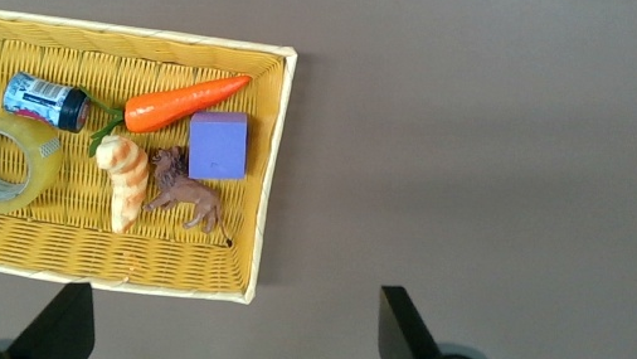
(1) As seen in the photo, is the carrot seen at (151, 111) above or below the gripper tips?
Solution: Above
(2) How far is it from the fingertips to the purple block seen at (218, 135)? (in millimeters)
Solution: Around 357 mm
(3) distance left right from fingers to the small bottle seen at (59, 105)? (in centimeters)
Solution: 21 cm to the left
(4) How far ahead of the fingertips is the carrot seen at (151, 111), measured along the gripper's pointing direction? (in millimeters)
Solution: Around 376 mm
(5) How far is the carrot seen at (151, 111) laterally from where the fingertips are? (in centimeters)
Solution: 12 cm to the left
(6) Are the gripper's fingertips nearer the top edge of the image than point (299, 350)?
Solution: Yes
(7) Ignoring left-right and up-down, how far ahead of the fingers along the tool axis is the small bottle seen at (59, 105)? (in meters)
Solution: Around 0.36 m
